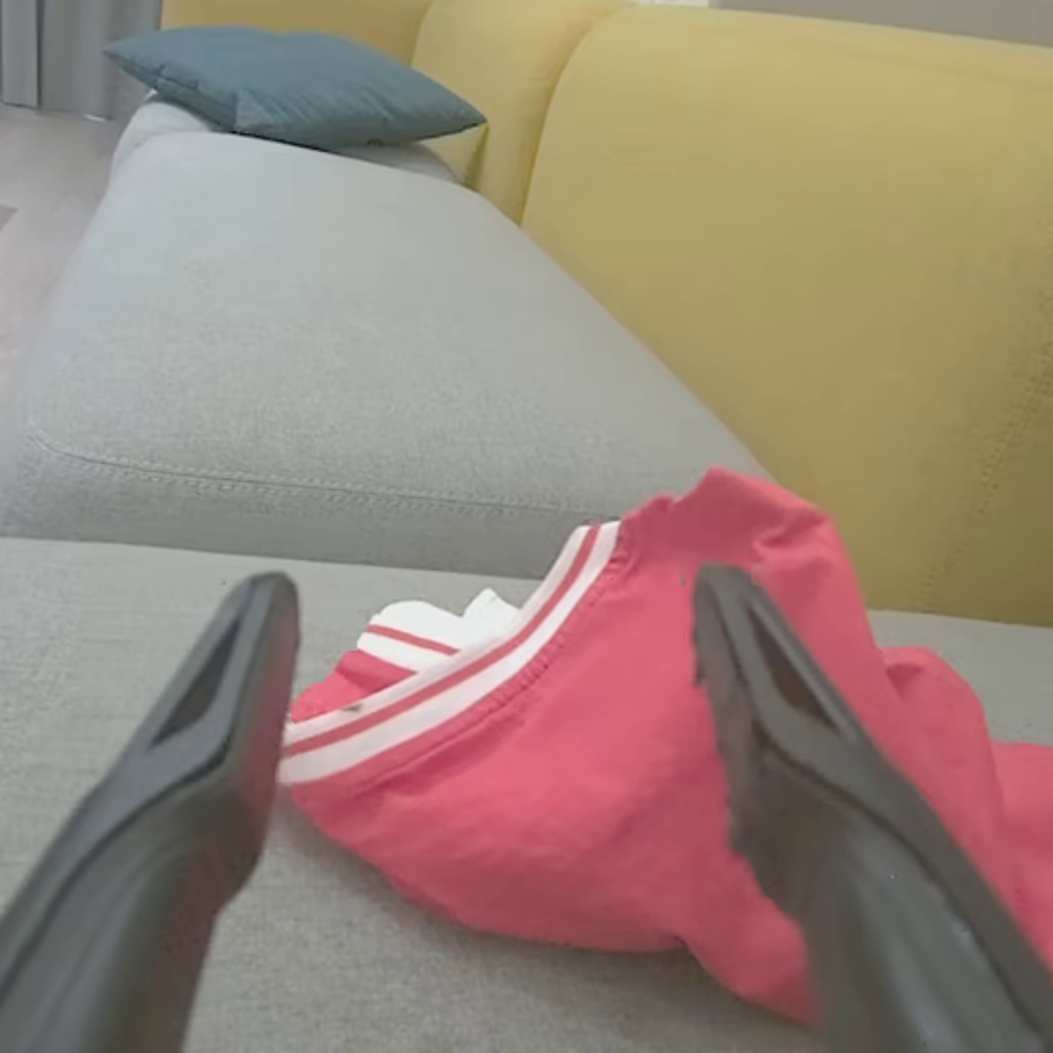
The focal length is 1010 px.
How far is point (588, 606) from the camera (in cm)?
28.3
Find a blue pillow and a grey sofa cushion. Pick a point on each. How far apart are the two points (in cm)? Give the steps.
Blue pillow: at (292, 87), depth: about 153.9 cm
Grey sofa cushion: at (329, 380), depth: about 65.8 cm
Difference in the image plane: about 60.5 cm
Depth difference = 153.9 - 65.8 = 88.1 cm
Total distance = sqrt(difference in the image plane^2 + depth difference^2) = sqrt(60.5^2 + 88.1^2) = 106.9 cm
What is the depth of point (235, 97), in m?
1.494
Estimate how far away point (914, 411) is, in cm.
68.9
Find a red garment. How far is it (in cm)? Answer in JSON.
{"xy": [501, 739], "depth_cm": 26.8}
